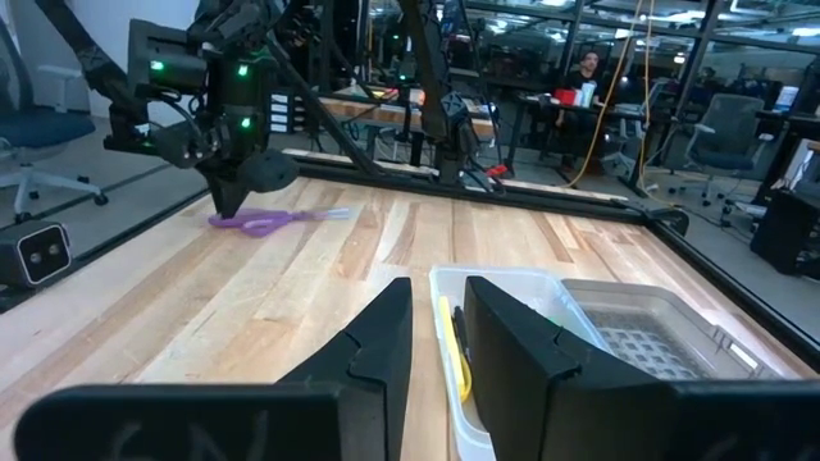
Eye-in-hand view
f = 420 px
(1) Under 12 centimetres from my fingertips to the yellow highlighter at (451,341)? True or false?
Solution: False
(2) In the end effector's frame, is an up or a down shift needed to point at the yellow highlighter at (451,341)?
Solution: Down
